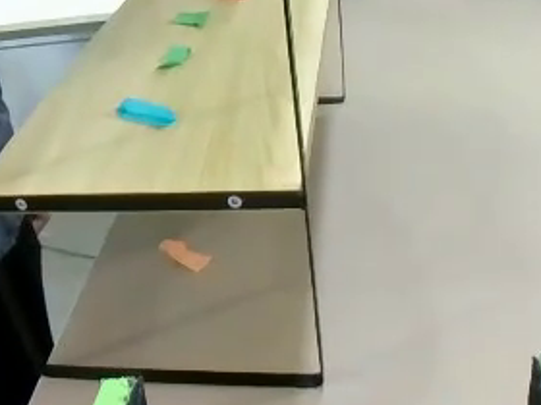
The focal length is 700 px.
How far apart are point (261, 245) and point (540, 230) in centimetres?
23.5

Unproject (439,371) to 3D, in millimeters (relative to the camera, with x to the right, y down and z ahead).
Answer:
(113, 115, 455)

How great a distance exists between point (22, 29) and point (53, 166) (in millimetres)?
839

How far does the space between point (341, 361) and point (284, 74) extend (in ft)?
0.66

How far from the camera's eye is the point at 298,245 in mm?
581

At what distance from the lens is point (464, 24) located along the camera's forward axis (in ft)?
3.05

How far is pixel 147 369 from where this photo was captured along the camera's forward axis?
476 millimetres

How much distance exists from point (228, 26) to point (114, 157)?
0.667 feet

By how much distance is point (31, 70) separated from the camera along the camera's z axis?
1.56m

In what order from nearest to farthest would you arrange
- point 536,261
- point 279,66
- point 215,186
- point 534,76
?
1. point 215,186
2. point 279,66
3. point 536,261
4. point 534,76

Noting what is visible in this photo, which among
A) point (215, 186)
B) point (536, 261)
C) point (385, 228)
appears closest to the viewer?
point (215, 186)

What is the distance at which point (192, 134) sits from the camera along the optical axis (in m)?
0.42

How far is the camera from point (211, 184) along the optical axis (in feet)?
1.24

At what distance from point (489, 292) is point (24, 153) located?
0.35m

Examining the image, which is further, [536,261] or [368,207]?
[368,207]

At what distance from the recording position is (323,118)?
0.75 m

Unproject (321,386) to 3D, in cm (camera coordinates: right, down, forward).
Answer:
(3.4, 12.3, 45.8)

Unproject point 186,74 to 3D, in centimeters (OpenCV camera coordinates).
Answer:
(-6.1, -9.2, 49.6)

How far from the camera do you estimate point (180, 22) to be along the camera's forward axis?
0.58m

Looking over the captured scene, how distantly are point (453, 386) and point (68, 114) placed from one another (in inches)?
12.48

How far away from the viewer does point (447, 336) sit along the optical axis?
481mm

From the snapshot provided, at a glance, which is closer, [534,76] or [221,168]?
[221,168]

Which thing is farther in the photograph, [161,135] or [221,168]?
[161,135]
